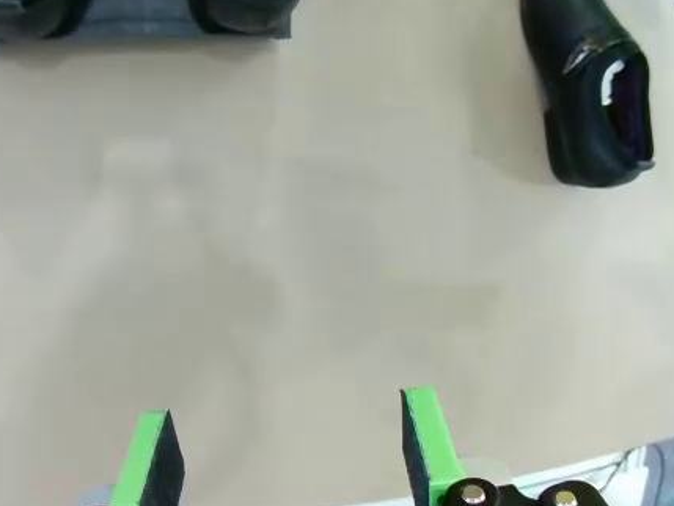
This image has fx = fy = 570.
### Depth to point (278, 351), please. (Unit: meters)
0.452 m

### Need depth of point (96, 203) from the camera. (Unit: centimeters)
39.9 cm

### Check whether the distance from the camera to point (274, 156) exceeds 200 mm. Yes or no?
yes

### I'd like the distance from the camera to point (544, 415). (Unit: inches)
21.7 in

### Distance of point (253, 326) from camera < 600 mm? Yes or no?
yes

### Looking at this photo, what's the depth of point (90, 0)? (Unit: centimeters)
32.6 cm

